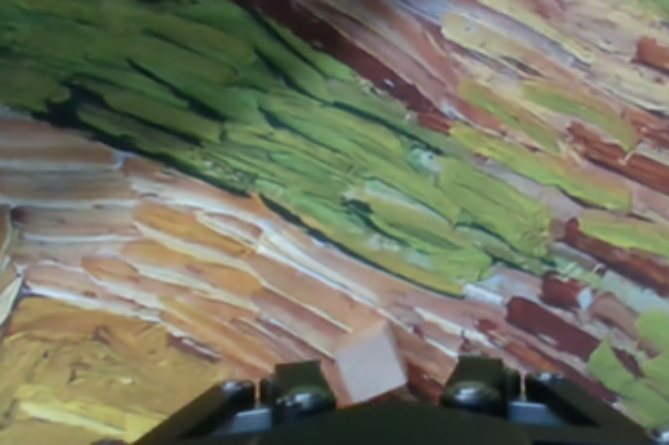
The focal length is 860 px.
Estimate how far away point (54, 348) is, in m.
0.306
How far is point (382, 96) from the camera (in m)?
0.310
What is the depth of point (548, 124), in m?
0.310
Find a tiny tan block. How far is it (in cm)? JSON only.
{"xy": [369, 362], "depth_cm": 29.2}
